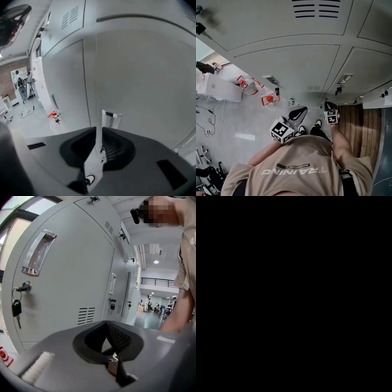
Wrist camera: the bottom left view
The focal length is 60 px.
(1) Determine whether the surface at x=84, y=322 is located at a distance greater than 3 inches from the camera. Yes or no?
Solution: yes
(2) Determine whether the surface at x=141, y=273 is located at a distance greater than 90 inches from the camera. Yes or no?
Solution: yes
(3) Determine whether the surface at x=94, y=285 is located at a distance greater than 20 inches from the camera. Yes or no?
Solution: no
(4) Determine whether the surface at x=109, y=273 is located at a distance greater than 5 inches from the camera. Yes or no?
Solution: yes
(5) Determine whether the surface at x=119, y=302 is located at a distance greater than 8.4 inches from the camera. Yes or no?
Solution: yes
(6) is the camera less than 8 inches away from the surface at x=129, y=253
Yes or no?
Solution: no
